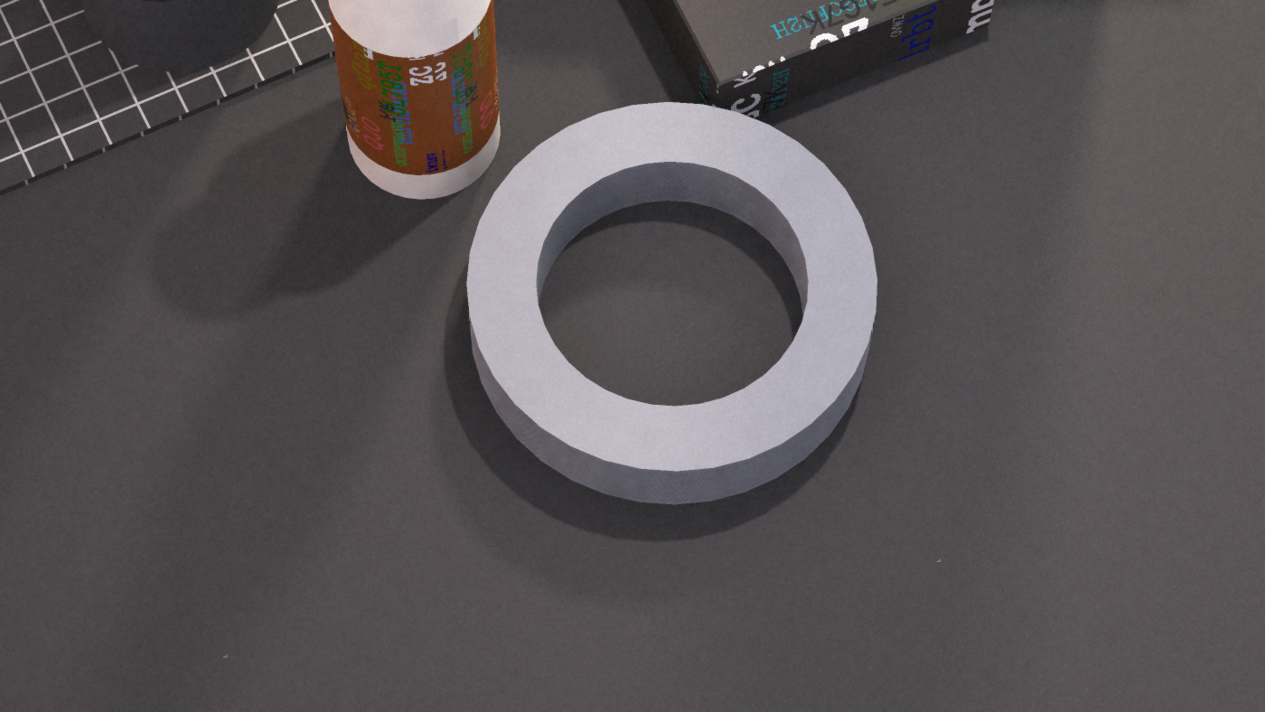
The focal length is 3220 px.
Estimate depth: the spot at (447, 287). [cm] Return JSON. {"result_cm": 92.4}
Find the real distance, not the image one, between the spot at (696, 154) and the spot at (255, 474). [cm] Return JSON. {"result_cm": 15.4}
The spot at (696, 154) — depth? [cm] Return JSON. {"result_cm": 91.6}
